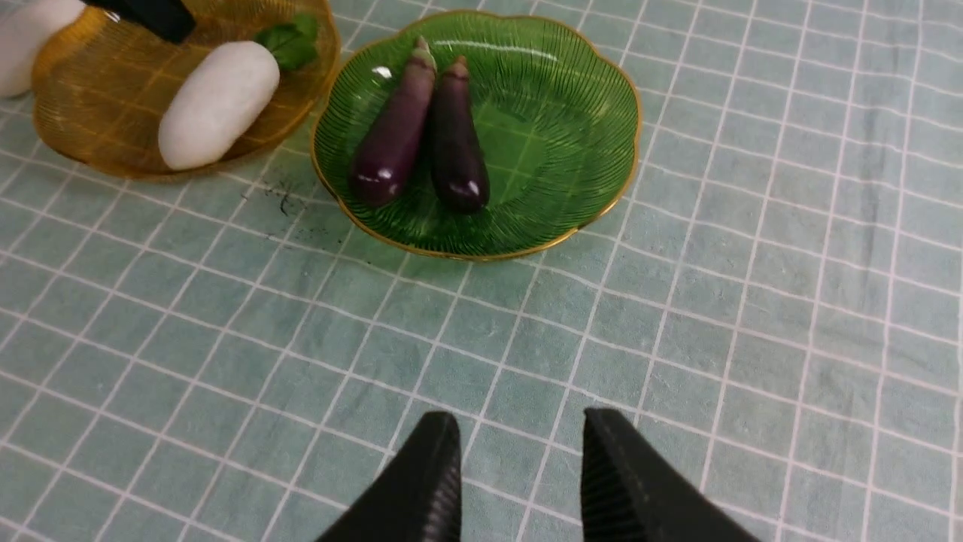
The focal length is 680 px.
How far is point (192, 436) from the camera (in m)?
0.44
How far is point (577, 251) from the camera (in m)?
0.50
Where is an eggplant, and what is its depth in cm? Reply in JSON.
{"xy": [382, 162], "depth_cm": 49.4}
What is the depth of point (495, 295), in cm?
48.6
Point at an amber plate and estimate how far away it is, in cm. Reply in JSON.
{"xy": [111, 72], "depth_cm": 60.2}
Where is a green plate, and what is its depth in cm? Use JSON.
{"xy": [557, 106], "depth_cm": 57.0}
